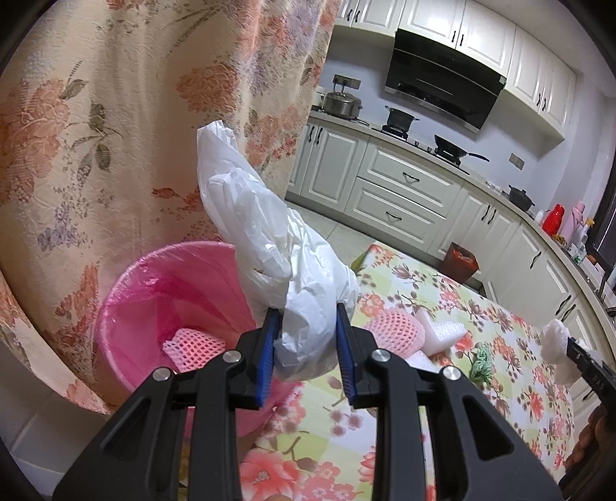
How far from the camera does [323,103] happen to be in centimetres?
164.1

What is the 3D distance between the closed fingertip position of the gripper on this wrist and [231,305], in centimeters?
28.7

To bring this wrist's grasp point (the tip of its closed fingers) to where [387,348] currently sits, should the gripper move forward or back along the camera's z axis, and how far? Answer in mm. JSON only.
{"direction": "forward", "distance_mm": 135}

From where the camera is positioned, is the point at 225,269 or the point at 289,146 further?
the point at 289,146

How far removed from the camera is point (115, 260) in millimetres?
234

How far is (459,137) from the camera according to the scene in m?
1.581

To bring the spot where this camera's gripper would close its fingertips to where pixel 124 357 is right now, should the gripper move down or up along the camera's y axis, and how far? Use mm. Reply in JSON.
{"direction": "down", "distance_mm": 82}

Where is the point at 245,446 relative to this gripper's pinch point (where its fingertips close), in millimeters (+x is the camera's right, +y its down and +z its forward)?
(-67, 176, 60)

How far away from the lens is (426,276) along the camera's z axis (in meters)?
0.521

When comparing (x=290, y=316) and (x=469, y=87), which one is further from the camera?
(x=469, y=87)

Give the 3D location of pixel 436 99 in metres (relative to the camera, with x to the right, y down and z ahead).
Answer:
(1.075, -1.272, 1.434)

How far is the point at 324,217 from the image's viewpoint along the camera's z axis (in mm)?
1909

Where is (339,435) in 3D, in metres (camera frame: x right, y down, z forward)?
(0.039, 0.213, 0.217)

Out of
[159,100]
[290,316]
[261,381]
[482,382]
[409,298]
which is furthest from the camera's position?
[409,298]

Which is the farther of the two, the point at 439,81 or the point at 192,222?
the point at 439,81

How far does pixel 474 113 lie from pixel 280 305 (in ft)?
7.155

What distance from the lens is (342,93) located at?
153.7 cm

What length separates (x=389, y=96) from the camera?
1.673 metres

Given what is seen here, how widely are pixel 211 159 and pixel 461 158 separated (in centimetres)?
226.2

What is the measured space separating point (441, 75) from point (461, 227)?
1.226 m

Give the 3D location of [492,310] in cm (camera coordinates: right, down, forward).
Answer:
(49.4, 14.8, 47.5)

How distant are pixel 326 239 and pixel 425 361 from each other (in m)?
1.441

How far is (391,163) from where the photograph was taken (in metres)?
1.509

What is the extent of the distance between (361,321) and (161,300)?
1.025 ft

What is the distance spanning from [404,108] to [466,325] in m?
1.980

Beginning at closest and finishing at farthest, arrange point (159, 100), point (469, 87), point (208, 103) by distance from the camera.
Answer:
point (159, 100) < point (208, 103) < point (469, 87)

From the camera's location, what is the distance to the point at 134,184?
8.78 inches
